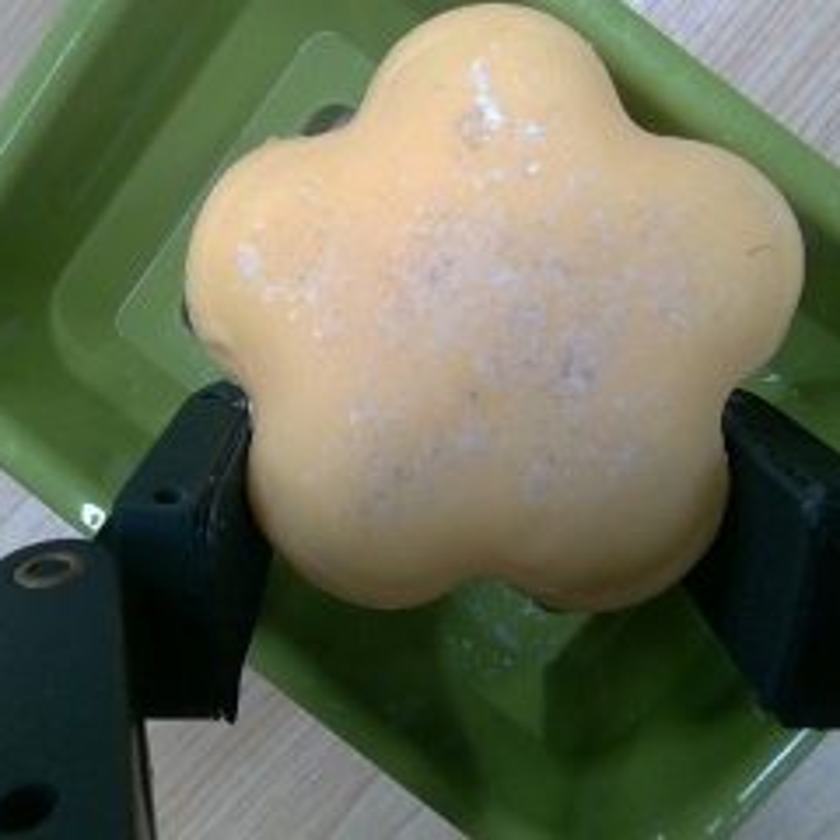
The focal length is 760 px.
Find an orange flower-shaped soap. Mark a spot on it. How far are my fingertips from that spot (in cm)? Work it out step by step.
Where the fingertips would meet: at (460, 434), depth ~ 11.2 cm
Orange flower-shaped soap: at (491, 271), depth ~ 6.8 cm
Forward = object depth - fingertip depth = 6.8 - 11.2 = -4.4 cm
Right of the fingertips ~ -0.1 cm
Down from the fingertips ~ -1.5 cm
Total distance = sqrt(forward**2 + right**2 + down**2) = sqrt((-4.4)**2 + (-0.1)**2 + (-1.5)**2) = 4.6 cm
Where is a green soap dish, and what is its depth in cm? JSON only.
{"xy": [565, 726], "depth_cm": 11.3}
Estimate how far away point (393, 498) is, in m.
0.070
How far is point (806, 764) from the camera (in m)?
0.127
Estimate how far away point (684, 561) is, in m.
0.076
